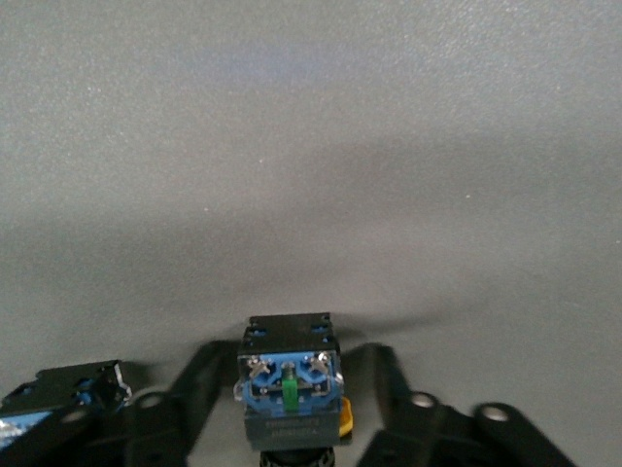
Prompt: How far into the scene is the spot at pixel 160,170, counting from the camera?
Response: approximately 136 millimetres

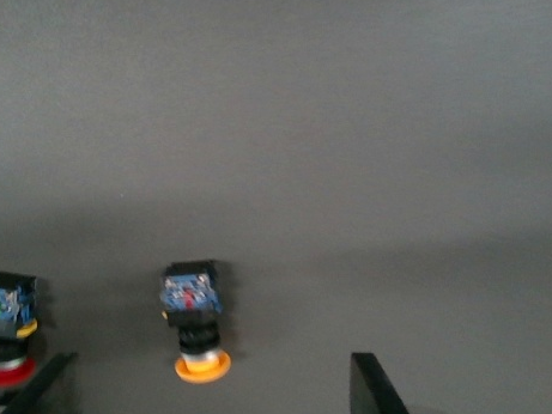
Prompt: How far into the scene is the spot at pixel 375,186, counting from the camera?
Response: approximately 314 millimetres

